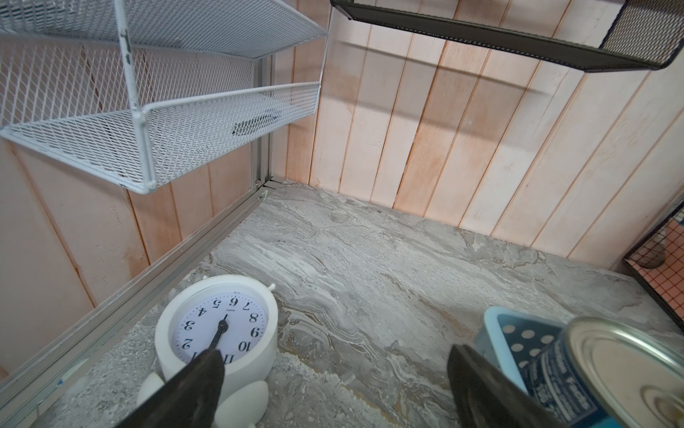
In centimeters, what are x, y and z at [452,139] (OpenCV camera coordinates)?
(20.0, -12.5, 41.4)

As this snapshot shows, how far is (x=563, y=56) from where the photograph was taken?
0.263m

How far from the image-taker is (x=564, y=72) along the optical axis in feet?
1.142

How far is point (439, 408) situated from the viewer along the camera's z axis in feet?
0.646

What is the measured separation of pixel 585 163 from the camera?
391 mm

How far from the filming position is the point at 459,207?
45.9 centimetres

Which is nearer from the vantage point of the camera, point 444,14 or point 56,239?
point 56,239

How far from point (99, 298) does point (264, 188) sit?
0.260m

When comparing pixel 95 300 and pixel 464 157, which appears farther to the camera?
pixel 464 157

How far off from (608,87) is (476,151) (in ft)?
0.590

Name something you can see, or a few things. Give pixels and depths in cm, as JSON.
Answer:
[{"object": "basket", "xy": [496, 325], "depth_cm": 17.4}, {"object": "bare table", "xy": [370, 260], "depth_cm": 33.0}, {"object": "white clock", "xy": [221, 325], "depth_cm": 18.5}]

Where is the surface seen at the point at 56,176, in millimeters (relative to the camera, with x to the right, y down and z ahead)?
(-237, -33, 202)

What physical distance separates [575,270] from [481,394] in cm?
47.9

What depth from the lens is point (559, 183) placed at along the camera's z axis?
1.344 feet

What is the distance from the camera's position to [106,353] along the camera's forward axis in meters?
0.188

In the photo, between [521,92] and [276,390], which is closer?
[276,390]

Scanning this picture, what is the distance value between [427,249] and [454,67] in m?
0.268

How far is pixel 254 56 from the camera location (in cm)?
36.9
